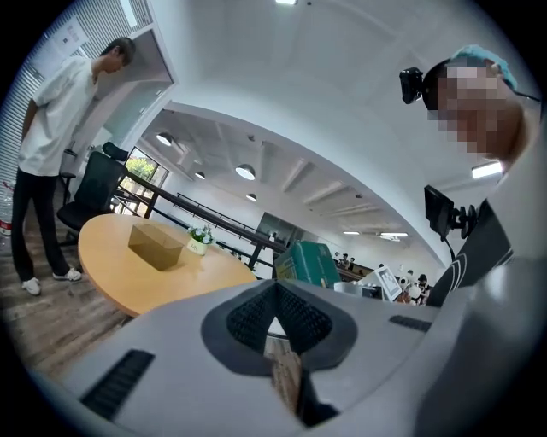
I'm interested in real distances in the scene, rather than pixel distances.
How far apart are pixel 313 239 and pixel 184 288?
6253 mm

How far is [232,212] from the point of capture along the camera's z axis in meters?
5.591

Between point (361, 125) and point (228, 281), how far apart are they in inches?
91.94

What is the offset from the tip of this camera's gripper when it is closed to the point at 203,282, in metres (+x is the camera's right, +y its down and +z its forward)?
(-0.266, 0.191, 0.307)

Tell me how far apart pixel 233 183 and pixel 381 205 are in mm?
5374

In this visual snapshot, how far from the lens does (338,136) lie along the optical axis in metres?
1.299

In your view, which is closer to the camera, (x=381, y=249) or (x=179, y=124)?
(x=179, y=124)

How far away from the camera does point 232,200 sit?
5.619 meters

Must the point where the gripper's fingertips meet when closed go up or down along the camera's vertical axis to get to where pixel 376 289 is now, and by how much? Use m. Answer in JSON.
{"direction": "down", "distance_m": 0.067}

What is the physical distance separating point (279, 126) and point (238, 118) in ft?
1.461

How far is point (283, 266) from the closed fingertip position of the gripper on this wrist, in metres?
0.104

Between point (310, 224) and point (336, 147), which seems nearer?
point (336, 147)

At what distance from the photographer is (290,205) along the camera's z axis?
5853mm

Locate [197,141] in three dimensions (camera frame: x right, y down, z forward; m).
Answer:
(-2.620, -2.657, 3.734)

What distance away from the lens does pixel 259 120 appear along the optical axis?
117.1 centimetres

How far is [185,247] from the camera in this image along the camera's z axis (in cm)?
65.6

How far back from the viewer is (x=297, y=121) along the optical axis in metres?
1.235

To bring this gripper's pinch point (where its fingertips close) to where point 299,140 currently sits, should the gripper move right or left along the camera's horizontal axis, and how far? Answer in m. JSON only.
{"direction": "right", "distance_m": 0.264}

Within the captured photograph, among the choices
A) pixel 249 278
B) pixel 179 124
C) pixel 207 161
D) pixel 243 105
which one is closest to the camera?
pixel 249 278

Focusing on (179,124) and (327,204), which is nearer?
(179,124)

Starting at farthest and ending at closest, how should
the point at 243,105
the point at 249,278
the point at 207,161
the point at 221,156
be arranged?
the point at 207,161, the point at 221,156, the point at 243,105, the point at 249,278

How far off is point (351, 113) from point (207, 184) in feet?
19.149

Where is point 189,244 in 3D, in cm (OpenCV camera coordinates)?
(-48.2, 15.6, 65.9)

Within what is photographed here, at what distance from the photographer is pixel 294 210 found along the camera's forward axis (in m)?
5.868

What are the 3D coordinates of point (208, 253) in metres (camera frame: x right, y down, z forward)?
(-0.412, 0.231, 0.751)

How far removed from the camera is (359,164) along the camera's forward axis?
1.311 m

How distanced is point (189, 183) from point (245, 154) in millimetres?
3372
